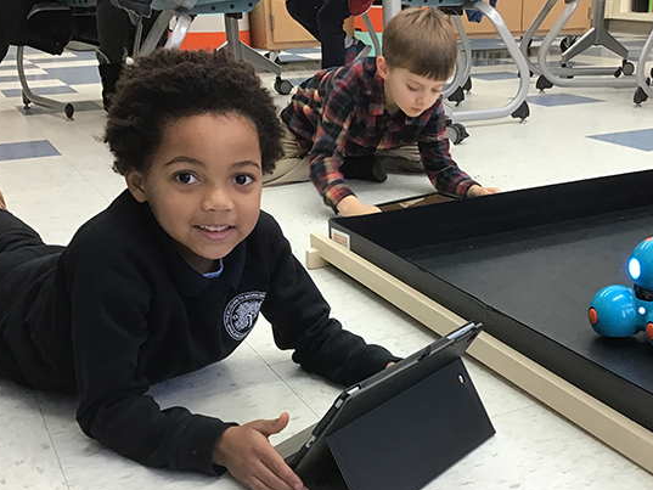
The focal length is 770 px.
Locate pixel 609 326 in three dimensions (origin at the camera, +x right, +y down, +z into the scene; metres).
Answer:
(0.34, 0.10, 0.91)

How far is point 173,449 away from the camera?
0.74m

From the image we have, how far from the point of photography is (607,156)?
204cm

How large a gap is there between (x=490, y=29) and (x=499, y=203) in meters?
4.67

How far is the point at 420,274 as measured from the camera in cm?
107

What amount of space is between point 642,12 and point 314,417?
18.3ft

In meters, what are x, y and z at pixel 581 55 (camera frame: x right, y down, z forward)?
(1.56, -1.16, 4.59)

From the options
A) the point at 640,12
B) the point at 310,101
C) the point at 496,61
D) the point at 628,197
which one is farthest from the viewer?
the point at 640,12

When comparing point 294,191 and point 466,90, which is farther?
point 466,90

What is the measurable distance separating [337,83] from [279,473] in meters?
1.03

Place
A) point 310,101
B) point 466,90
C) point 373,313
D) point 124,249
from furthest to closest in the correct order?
point 466,90 > point 310,101 > point 373,313 > point 124,249

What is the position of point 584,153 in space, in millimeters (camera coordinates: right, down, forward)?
(710, -251, 2080)

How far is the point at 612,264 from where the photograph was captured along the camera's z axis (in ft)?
3.87

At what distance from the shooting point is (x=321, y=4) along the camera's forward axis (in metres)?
3.17

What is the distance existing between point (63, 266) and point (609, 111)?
8.04 feet

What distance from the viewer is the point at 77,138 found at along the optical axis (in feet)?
8.20

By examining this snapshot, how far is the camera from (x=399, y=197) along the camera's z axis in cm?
171

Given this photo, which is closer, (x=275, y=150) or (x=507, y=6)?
(x=275, y=150)

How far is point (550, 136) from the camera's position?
2.33 m

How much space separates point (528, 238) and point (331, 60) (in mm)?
1917

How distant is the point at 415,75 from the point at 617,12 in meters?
5.00

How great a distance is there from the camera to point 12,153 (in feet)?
7.44

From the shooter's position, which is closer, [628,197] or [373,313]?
[373,313]
